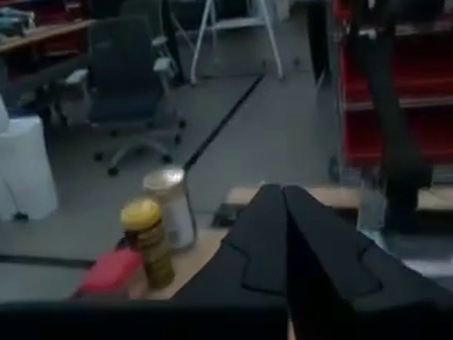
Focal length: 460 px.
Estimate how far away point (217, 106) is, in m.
4.35
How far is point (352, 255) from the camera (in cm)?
7.1
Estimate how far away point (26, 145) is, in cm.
253.3
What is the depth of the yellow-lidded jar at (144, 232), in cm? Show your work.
Physical span ≈ 11.2 cm
Opposite edges: (137, 199), (158, 287)
Span in pixels = √((158 - 137)² + (287 - 199)²) = 90 px
Depth = focal length · physical span / span in pixels = 460 · 11.2 / 90 = 57.2 cm
